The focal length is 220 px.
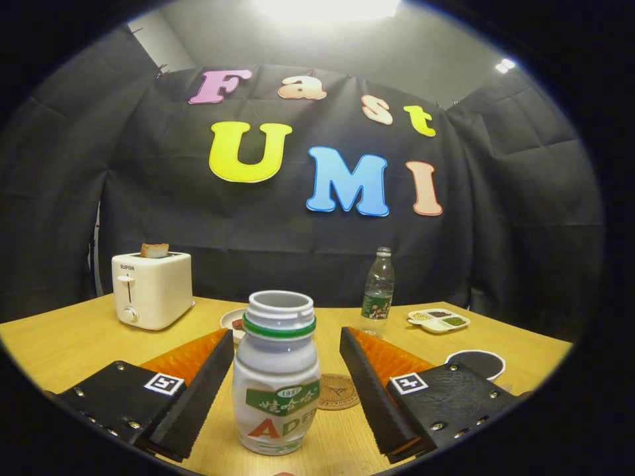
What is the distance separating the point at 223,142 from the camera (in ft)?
2.24

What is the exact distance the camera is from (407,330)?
16.65 inches

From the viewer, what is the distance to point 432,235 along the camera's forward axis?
86.9 centimetres

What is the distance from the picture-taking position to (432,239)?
867 millimetres

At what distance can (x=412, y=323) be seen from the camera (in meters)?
0.46

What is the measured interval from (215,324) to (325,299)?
0.42 m

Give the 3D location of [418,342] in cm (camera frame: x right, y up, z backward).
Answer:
(21.3, -23.8, -35.8)

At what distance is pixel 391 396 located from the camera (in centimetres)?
6.2

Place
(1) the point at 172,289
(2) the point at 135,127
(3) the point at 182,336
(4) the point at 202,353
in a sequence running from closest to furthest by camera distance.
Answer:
(4) the point at 202,353 → (3) the point at 182,336 → (1) the point at 172,289 → (2) the point at 135,127

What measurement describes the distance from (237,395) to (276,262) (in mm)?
604

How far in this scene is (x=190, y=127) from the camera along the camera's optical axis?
2.111 ft

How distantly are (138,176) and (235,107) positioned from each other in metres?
0.51

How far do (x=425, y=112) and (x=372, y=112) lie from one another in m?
0.42

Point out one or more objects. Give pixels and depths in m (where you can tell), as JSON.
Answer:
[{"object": "round brown coaster", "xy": [337, 392], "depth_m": 0.194}, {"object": "small white juice bottle", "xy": [276, 383]}, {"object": "clear water bottle", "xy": [377, 291]}, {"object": "white toaster", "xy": [151, 289], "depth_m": 0.288}, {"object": "wooden table", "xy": [67, 344]}]

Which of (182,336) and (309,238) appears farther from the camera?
(309,238)

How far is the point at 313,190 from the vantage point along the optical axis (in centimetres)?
75.2

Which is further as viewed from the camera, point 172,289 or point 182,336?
point 172,289

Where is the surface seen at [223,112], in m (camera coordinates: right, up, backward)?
(-0.361, 0.600, -0.688)
